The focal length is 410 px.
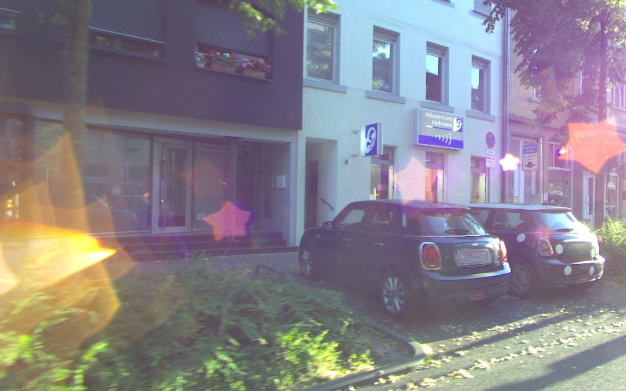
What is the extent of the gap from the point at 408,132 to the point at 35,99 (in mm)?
9404

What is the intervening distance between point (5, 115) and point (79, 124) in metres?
5.82

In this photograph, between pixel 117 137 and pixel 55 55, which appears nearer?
pixel 55 55

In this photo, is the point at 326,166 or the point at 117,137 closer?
the point at 117,137

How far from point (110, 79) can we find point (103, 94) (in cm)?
35

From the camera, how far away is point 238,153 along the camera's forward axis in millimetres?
12362

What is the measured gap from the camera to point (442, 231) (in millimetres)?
5124

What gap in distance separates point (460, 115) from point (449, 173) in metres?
1.89

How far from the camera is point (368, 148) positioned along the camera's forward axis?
1095 centimetres

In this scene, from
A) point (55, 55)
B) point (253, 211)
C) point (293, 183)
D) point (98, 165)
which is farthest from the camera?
point (253, 211)

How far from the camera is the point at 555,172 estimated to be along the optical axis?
798 inches

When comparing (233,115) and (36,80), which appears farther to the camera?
(233,115)

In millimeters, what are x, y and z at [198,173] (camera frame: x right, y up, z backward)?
(-3081, 584, -11458)

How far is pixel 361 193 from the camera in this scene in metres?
12.0

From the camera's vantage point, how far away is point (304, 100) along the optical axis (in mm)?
11105

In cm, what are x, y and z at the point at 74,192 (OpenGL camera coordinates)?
(-213, 2, -388)

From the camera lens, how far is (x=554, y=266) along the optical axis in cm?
592

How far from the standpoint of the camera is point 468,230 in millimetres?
5144

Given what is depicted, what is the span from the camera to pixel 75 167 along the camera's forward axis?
3890mm

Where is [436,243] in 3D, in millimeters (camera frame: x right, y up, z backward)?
(1500, -563, -4913)

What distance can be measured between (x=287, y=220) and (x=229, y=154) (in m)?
2.20

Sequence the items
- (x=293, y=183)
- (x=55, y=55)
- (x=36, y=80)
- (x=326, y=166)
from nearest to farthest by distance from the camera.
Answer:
1. (x=55, y=55)
2. (x=36, y=80)
3. (x=293, y=183)
4. (x=326, y=166)

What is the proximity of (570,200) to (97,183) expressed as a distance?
17801mm
